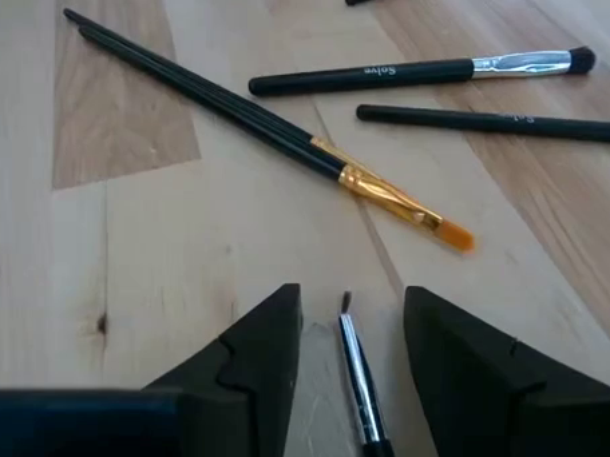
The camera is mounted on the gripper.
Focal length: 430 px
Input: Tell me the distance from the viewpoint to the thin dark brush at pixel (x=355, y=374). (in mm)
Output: Roughly 102 mm.
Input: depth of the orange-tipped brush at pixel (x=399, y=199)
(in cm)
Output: Roughly 12.8 cm.
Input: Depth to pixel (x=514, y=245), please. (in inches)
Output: Roughly 4.9 in.
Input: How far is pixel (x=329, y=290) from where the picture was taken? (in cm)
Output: Roughly 11.7 cm.
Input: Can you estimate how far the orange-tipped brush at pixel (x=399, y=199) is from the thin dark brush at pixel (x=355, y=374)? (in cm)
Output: Roughly 5.2 cm.
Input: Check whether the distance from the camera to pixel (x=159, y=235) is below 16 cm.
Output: Yes.
